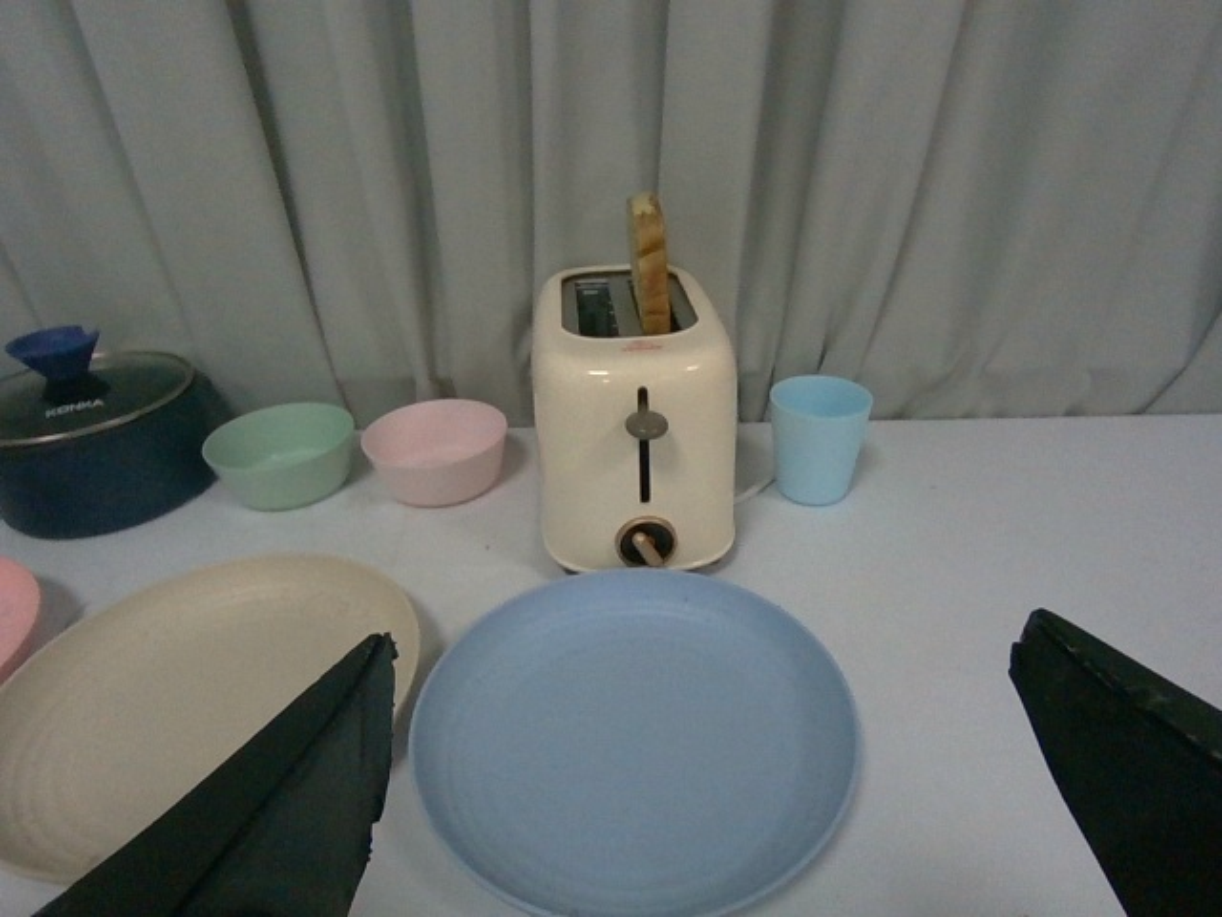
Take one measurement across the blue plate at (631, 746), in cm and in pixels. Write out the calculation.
True span ≈ 22.3 cm
Edge pixels: (409, 743), (858, 743)
Span in the image = 858 - 409 = 449 px
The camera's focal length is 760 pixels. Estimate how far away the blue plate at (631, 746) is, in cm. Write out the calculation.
Distance from the camera = focal length · true span / span in the image = 760 · 22.3 / 449 = 37.7 cm
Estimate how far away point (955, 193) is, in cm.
58.9
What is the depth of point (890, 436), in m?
0.693
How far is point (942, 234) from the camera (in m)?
0.607
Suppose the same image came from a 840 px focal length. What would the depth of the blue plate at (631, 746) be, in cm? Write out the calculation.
Distance from the camera = focal length · true span / span in the image = 840 · 22.3 / 449 = 41.7 cm
